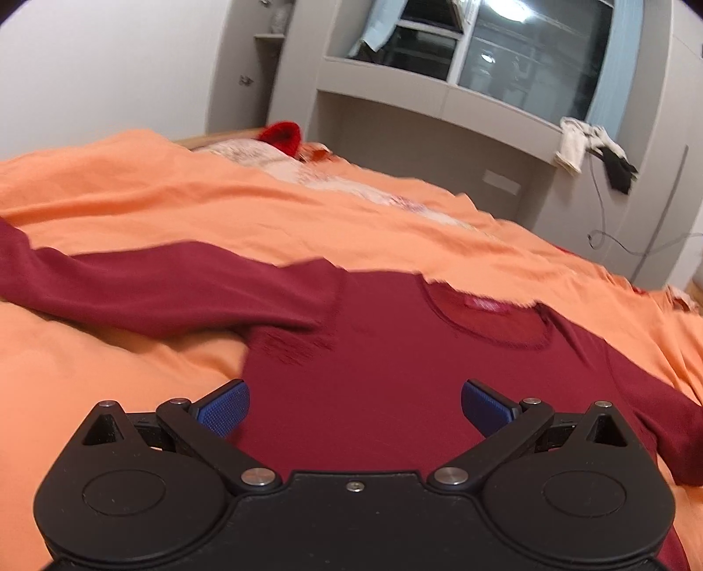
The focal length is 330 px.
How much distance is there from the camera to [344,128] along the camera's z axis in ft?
6.505

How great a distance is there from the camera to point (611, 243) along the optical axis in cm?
136.4

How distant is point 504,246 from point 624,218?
4.638ft

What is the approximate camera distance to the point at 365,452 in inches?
7.01

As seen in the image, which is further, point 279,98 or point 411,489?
point 279,98

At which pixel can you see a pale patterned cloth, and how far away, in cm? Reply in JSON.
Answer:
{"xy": [272, 162], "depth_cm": 79.4}

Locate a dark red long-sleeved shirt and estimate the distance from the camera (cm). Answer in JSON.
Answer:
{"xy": [374, 395], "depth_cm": 22.3}

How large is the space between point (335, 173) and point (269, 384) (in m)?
0.948

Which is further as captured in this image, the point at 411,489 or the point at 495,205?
the point at 495,205

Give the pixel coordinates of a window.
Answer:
(505,52)

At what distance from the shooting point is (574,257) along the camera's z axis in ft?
3.237

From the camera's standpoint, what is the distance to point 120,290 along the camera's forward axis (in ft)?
0.683

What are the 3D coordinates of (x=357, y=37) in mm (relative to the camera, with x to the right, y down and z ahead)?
(-10, -1627, 1516)

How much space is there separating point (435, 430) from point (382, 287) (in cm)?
18.2

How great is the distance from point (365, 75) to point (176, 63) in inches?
37.97

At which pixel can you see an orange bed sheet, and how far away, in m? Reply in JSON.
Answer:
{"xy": [131, 188], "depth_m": 0.373}

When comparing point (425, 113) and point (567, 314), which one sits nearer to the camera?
point (567, 314)

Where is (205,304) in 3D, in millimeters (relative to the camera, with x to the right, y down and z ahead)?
(-113, -1, 226)

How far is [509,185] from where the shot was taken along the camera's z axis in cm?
187.4

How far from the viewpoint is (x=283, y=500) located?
56 millimetres

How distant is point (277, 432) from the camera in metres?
0.173
